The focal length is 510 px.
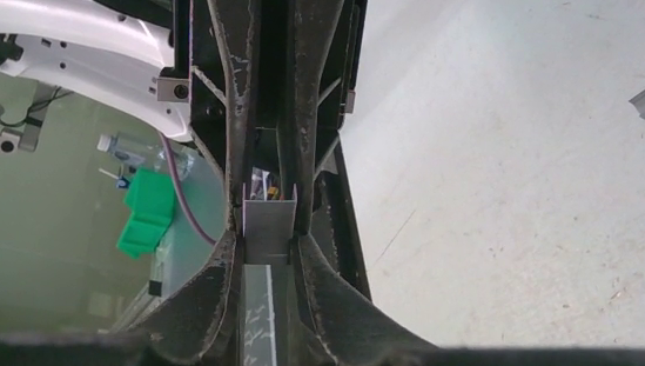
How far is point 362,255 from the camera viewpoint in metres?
0.484

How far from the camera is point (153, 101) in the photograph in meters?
0.484

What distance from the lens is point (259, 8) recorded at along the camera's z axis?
0.486 ft

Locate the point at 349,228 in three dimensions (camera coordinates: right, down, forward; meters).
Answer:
(0.026, 0.046, 0.515)

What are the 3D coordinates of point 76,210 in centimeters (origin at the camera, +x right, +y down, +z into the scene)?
(-83.8, 9.3, 165.6)

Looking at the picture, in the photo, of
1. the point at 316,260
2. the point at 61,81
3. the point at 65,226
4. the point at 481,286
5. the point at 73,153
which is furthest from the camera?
the point at 65,226

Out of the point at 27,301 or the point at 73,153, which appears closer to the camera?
the point at 73,153

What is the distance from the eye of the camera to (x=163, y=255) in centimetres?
99.5

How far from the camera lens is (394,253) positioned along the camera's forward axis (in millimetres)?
447

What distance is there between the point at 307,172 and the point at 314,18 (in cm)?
4.9

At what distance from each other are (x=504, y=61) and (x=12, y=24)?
0.365 meters

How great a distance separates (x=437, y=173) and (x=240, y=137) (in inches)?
12.59

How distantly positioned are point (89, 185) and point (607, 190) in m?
1.625

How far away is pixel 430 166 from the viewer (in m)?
0.440

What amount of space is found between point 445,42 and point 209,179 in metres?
0.537

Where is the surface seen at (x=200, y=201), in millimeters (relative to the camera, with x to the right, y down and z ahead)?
(-221, 34, 895)

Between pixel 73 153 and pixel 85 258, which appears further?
pixel 85 258

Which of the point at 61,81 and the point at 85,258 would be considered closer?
the point at 61,81

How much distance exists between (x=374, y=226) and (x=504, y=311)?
6.30 inches

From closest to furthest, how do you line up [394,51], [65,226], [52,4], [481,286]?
1. [52,4]
2. [481,286]
3. [394,51]
4. [65,226]

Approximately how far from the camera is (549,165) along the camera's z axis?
34.9cm

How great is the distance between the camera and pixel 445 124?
44.0 cm

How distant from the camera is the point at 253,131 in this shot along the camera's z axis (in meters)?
0.135
